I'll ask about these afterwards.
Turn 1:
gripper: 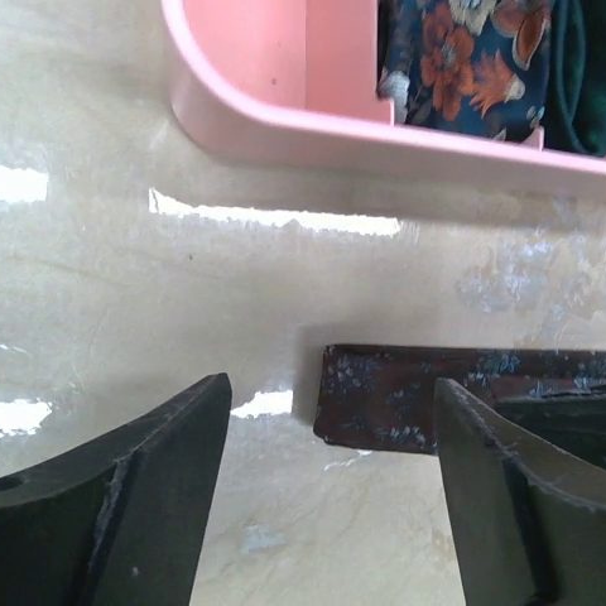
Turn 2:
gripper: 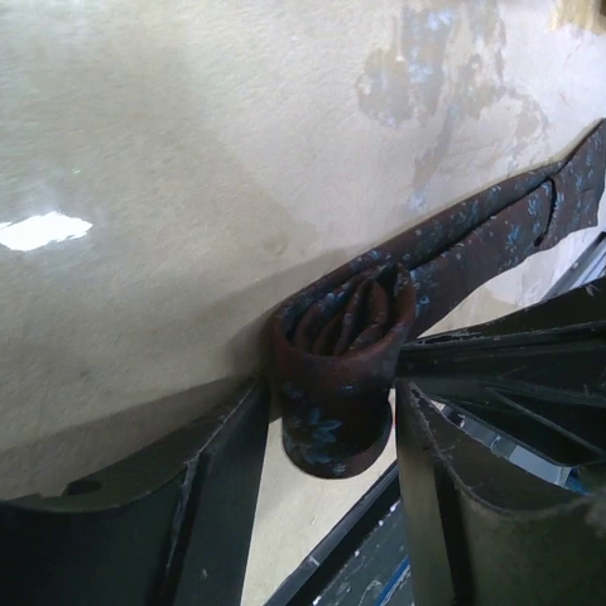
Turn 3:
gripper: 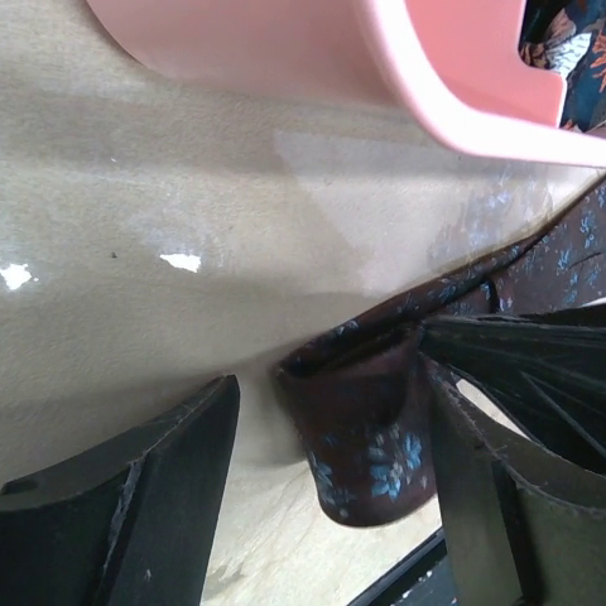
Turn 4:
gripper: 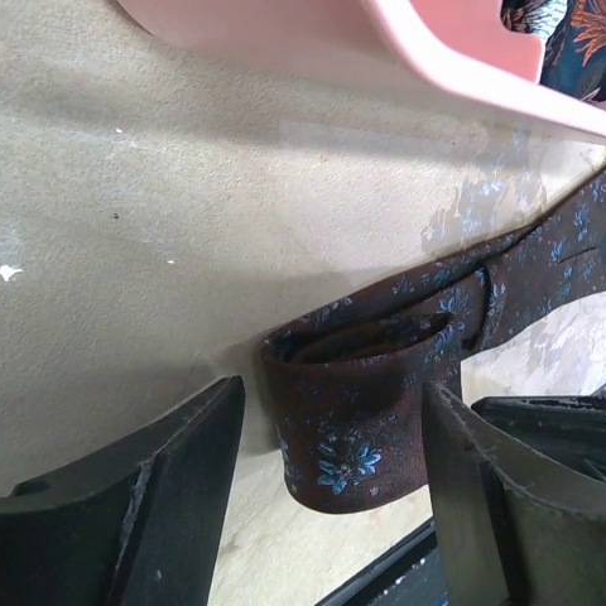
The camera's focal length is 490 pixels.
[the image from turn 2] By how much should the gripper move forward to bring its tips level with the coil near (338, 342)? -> 0.3 in
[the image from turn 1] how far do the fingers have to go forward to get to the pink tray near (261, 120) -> 1.4 in
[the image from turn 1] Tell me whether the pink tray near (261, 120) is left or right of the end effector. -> Left
